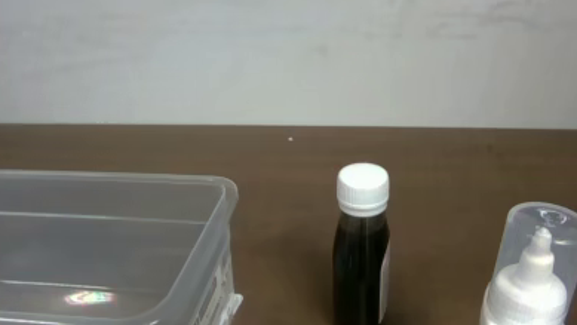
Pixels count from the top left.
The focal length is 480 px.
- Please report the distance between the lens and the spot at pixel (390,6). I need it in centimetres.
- 56.1 cm
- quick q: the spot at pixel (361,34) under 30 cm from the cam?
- no
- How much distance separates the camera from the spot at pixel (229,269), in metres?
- 0.315 m
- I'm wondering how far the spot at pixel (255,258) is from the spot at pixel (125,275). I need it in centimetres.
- 10.1 cm
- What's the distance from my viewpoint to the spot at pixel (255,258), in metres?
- 0.393 m
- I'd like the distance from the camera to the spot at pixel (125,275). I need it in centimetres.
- 35.9 cm
